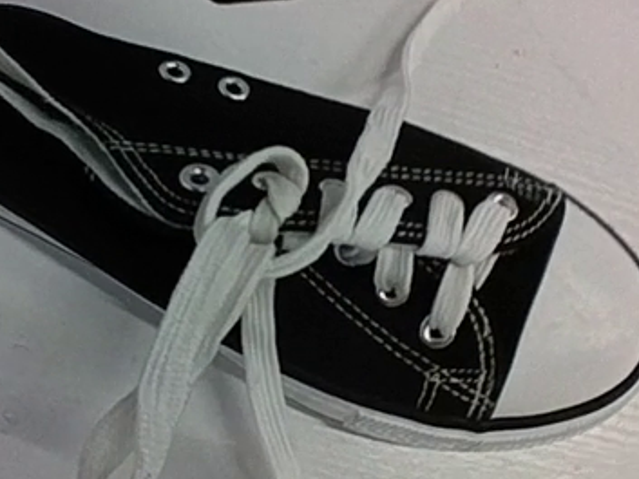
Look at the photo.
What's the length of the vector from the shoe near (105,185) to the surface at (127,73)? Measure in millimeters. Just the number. 38
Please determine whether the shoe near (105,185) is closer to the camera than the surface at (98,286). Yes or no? yes
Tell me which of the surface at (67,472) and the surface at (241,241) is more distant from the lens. surface at (67,472)
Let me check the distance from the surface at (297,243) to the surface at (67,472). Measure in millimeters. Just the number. 106
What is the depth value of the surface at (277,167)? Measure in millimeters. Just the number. 141
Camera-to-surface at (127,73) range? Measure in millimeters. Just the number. 162
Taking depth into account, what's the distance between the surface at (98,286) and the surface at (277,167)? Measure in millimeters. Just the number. 79
